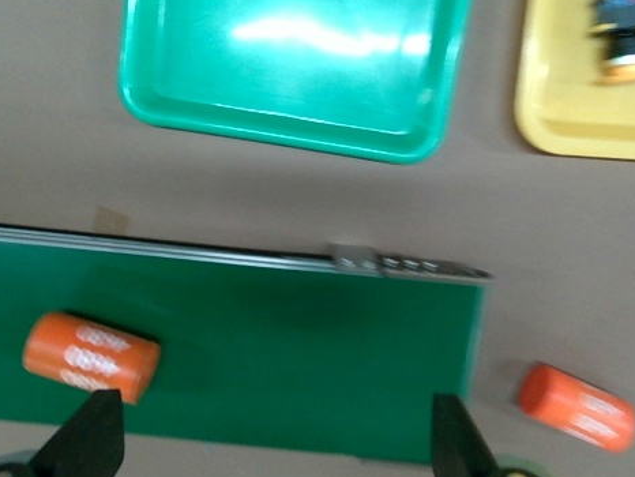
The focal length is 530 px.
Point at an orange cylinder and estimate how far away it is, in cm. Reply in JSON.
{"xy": [70, 349], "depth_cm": 37.3}
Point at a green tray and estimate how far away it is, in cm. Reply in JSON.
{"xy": [296, 14], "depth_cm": 40.8}
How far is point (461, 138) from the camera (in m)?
0.42
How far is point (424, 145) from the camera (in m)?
0.41
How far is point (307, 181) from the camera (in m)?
0.44
